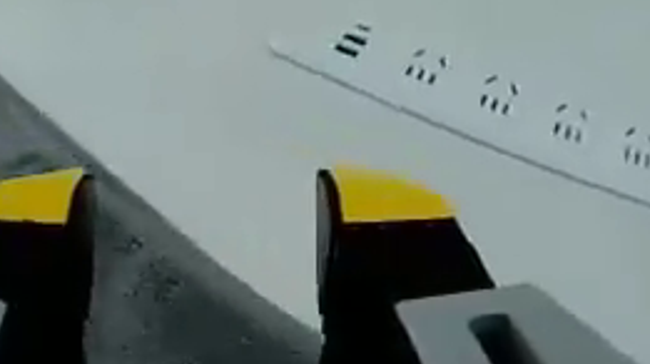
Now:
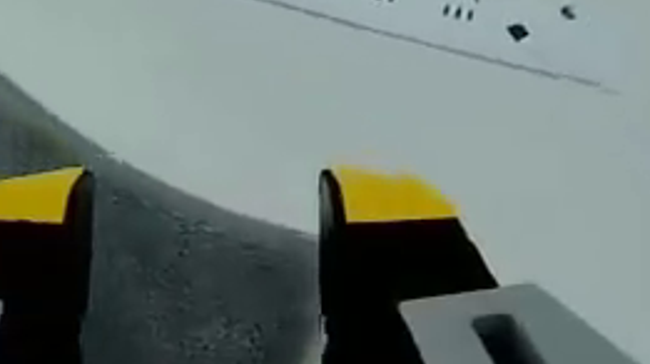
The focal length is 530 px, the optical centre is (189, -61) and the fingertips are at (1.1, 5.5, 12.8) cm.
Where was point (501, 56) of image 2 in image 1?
[634, 192]
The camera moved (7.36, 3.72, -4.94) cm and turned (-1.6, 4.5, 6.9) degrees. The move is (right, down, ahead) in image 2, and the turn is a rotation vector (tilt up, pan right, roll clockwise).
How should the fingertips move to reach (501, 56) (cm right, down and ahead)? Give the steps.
Same point in image 1: (634, 192)
Lens distortion: too large to triangulate
Depth: about 20.6 cm
Right of the camera: about 14.2 cm
Down from the camera: about 5.3 cm
From the fingertips = (right, down, depth) - fingertips = (14.2, 5.3, 20.6) - (1.1, 5.5, 12.8) = (13.1, -0.2, 7.8) cm
If I closed now, would that point be between the fingertips? no
